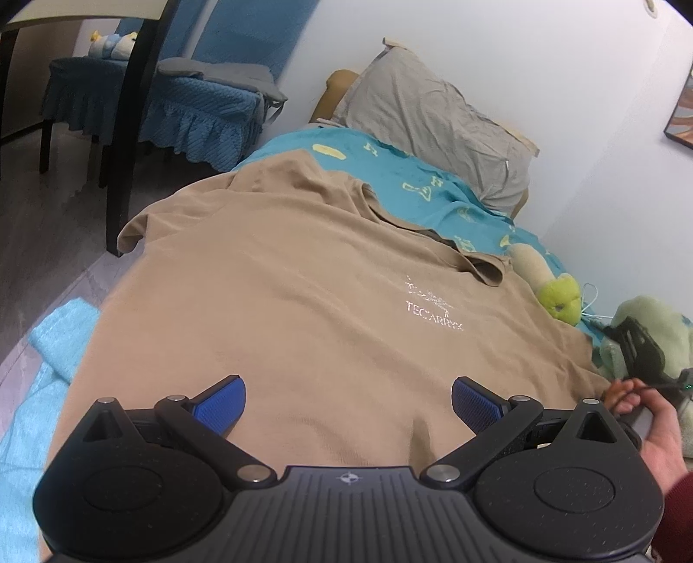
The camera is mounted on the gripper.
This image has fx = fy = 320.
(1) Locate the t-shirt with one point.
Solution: <312, 295>
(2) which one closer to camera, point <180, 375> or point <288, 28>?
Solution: point <180, 375>
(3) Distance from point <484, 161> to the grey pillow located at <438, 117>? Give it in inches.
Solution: 8.3
